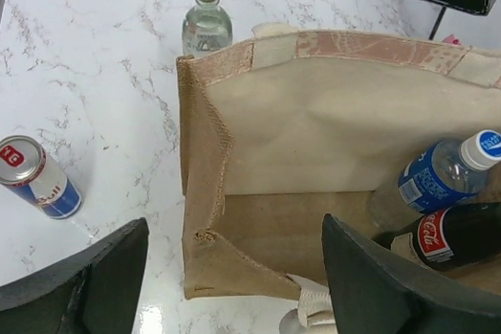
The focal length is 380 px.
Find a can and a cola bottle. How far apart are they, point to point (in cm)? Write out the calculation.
Can: pixel (33, 177), depth: about 36.1 cm
Cola bottle: pixel (457, 236), depth: about 33.5 cm
Gap across the image: about 39.9 cm
Depth gap = 36.1 - 33.5 = 2.6 cm
Straight-line distance = sqrt(gap across the image^2 + depth gap^2) = sqrt(39.9^2 + 2.6^2) = 40.0 cm
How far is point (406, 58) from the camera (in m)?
0.32
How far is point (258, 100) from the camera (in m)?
0.34
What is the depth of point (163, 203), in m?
0.49
